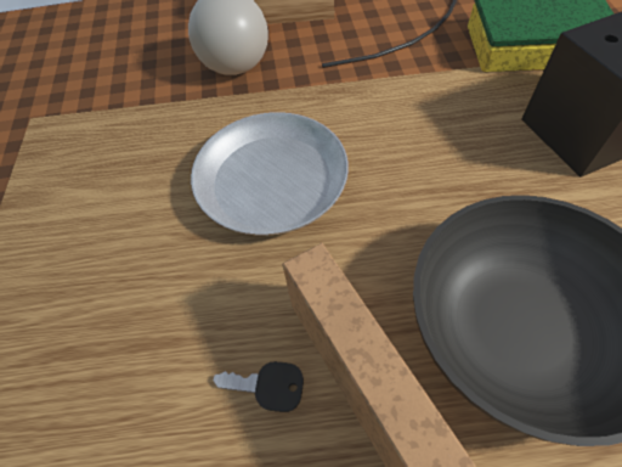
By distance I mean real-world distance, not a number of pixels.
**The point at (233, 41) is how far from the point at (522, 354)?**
0.257 m.

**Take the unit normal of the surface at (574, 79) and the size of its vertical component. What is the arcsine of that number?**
0°.

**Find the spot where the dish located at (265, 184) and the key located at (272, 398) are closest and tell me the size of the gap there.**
0.068 m.

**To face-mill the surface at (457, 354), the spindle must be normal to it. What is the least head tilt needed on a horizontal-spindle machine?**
55°.

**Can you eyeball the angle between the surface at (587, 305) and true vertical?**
63°.

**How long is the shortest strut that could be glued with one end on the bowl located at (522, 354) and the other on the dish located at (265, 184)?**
0.060 m.

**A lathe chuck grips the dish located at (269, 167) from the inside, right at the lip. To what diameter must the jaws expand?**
0.093 m.

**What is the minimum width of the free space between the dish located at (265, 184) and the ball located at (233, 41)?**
0.048 m.

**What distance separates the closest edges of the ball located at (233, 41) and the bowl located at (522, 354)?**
0.185 m.

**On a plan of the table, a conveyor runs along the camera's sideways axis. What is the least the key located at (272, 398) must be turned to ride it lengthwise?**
8°.

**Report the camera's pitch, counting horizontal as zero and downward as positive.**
58°.

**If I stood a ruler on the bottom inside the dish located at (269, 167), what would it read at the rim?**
0.011 m.

